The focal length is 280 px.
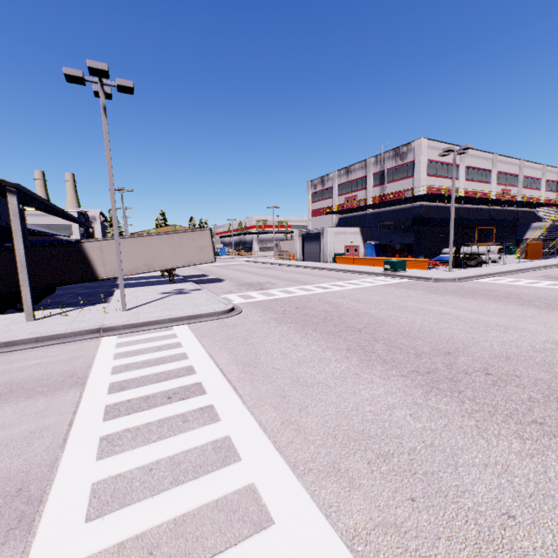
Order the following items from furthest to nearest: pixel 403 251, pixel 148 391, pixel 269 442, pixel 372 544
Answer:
1. pixel 403 251
2. pixel 148 391
3. pixel 269 442
4. pixel 372 544

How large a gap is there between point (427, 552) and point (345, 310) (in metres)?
10.0

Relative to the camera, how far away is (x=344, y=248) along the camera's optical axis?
131 ft

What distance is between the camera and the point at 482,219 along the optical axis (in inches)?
1526

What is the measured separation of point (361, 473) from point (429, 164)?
39.6 m

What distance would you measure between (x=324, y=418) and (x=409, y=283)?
17249 mm

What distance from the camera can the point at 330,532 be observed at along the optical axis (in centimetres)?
297

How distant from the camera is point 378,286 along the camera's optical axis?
1908 cm

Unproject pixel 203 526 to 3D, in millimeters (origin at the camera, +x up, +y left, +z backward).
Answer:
(-2727, 832, -3078)

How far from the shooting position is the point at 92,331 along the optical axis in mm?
10070

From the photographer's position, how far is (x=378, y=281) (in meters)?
21.6

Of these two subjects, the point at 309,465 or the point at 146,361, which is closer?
the point at 309,465

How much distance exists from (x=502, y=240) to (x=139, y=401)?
5513cm

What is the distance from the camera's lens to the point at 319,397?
220 inches

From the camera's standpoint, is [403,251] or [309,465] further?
[403,251]

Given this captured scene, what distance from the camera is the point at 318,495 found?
3404 mm

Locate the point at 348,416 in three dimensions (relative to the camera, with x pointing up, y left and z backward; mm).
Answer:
(-2430, -1227, -4938)

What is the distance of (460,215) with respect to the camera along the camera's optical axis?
38250 mm

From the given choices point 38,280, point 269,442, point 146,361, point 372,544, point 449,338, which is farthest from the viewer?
point 38,280

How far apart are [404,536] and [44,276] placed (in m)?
22.3

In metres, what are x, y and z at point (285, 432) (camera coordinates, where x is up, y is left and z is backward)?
(-2.51, -0.11, -4.56)

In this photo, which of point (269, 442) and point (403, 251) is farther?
point (403, 251)

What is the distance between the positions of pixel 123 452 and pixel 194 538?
1969 millimetres
